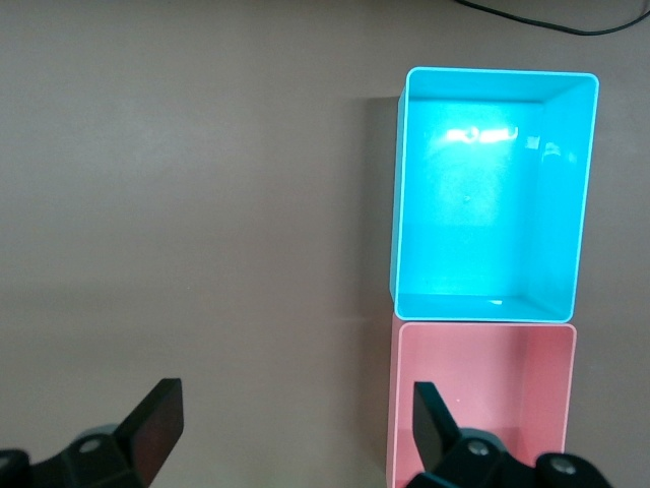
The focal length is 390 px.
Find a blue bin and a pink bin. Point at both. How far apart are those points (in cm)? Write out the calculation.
Blue bin: pixel (495, 142), depth: about 58.9 cm
Pink bin: pixel (500, 375), depth: about 63.2 cm
Difference across the image: about 36.6 cm
Depth difference = 63.2 - 58.9 = 4.3 cm
Distance = sqrt(difference across the image^2 + depth difference^2) = sqrt(36.6^2 + 4.3^2) = 36.9 cm
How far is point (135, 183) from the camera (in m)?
0.588
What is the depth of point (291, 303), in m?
0.614
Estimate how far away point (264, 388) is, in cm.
63.1
